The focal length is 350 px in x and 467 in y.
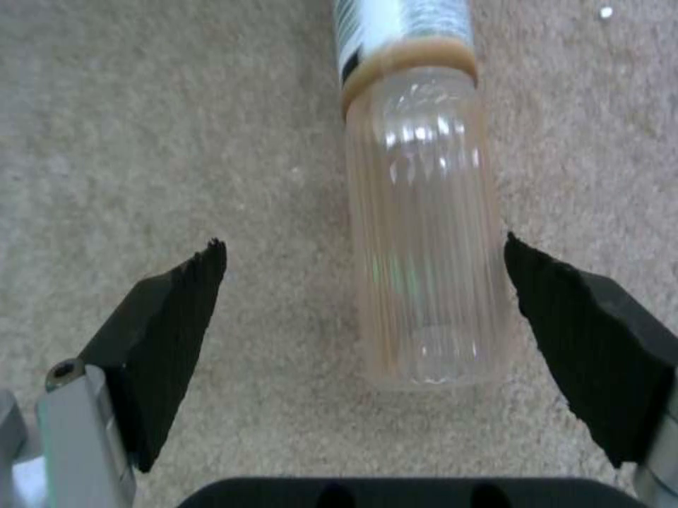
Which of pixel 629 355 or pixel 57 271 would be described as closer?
pixel 629 355

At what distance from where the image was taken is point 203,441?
13.8cm

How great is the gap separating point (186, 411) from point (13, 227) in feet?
0.315

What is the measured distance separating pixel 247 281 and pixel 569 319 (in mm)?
115

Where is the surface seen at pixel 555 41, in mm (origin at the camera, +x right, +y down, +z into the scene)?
(102, -75, 161)

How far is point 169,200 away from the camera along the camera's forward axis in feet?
0.487

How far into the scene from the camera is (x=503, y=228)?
14.8 centimetres

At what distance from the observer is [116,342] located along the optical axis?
0.252 ft

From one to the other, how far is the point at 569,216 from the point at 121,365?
17.1 cm

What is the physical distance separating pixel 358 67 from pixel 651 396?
10.3 cm

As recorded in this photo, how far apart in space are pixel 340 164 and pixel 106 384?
10.7cm

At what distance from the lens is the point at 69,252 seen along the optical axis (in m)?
0.145

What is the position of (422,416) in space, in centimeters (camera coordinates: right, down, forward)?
(3.4, 5.1, 14.1)

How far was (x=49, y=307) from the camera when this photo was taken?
143 millimetres

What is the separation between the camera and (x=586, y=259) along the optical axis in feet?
0.489

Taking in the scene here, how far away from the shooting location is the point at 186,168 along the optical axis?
0.150m

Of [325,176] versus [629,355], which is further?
[325,176]

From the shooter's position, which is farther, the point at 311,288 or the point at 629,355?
the point at 311,288

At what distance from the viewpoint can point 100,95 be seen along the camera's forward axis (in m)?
0.153

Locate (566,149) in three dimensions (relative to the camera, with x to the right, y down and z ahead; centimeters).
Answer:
(10.3, -3.6, 15.5)

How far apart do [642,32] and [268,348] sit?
205mm
